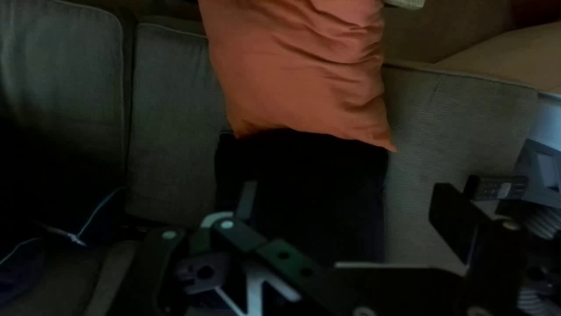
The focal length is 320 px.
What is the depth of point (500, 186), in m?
0.609
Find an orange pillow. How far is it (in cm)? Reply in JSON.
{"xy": [302, 70], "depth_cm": 58.1}
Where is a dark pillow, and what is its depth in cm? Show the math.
Pixel: (307, 198)
Edges: (215, 193), (383, 201)
Apparent size = √((383 − 215)² + (201 − 193)²) = 168 px
Actual size ≈ 38.8 cm
Distance from the camera = focal length × actual size / apparent size = 320 × 38.8 / 168 = 73.9 cm
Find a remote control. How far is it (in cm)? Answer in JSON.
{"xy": [495, 187], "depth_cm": 60.2}
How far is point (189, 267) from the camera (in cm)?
11.0
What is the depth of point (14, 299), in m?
0.654
